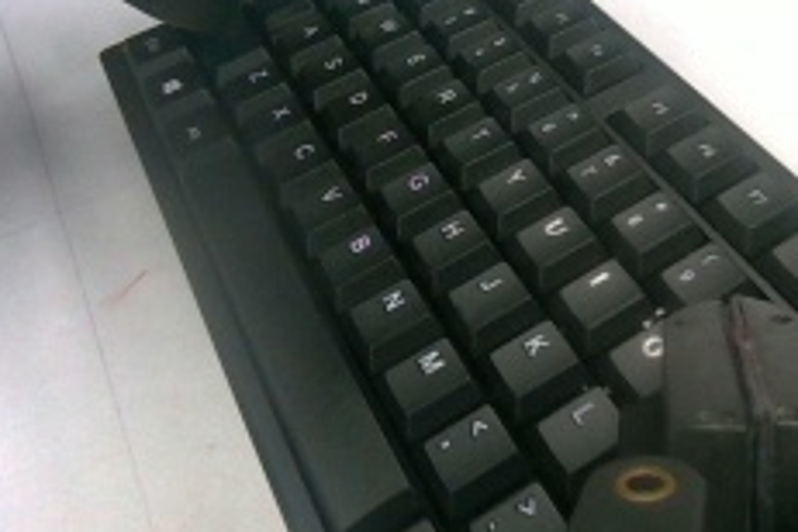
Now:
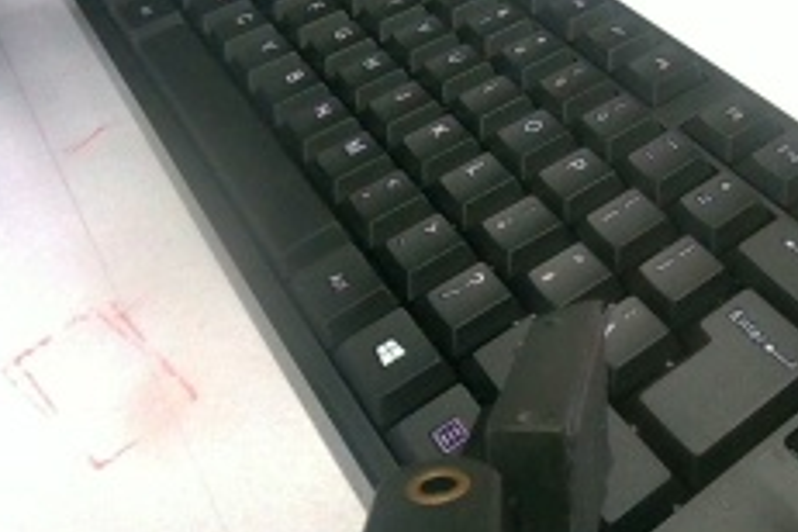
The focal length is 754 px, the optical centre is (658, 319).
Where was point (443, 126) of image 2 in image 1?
[542, 339]
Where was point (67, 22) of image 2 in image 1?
[113, 120]
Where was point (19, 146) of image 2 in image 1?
[53, 295]
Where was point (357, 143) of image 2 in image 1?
[435, 357]
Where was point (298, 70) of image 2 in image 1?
[366, 235]
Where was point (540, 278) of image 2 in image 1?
out of view
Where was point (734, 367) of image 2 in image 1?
out of view
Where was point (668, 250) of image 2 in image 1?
out of view
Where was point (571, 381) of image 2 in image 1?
on the gripper
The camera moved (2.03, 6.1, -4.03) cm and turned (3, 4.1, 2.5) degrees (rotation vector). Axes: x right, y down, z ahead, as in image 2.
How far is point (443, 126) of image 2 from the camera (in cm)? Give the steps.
Match in image 1: (542, 339)
Lens distortion: small
With the camera's turn undone = (542, 339) rotated by (-3, -4.1, -2.5) degrees = (488, 385)
Shift in y = 385 - 126 = 259 px
Pixels from centre = 385 - 319 = 66 px
Depth = (focal length * move down - pixels from centre * move ahead) / shift = (754 * 6.1 - 66 * (-4.03)) / 259 = (4599.4 - (-265.98)) / 259 = 4865.38 / 259 = 18.8 cm
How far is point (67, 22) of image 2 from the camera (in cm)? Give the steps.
Match in image 1: (113, 120)
Lens distortion: small
With the camera's turn undone = (113, 120) rotated by (-3, -4.1, -2.5) degrees = (26, 178)
Shift in y = 178 - 22 = 156 px
Pixels from centre = 178 - 319 = -141 px
Depth = (focal length * move down - pixels from centre * move ahead) / shift = (754 * 6.1 - (-141) * (-4.03)) / 156 = (4599.4 - 568.23) / 156 = 4031.17 / 156 = 25.8 cm
